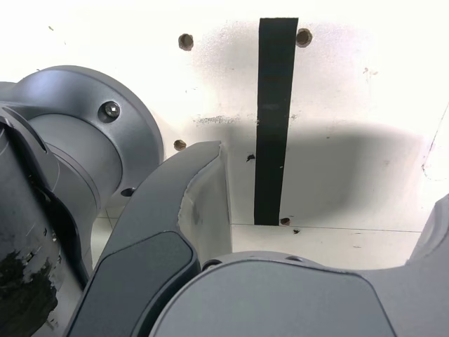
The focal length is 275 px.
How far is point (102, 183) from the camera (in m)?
0.164
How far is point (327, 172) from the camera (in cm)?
19.3
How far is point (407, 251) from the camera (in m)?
0.229
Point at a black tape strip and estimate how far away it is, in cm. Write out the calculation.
Location: (276, 119)
Endpoints: (257, 121), (288, 121)
Size in pixels = 288 − 257 = 31 px
True size ≈ 2.0 cm
Depth = focal length × true size ÷ size in pixels = 275 × 2.0 ÷ 31 = 17.7 cm
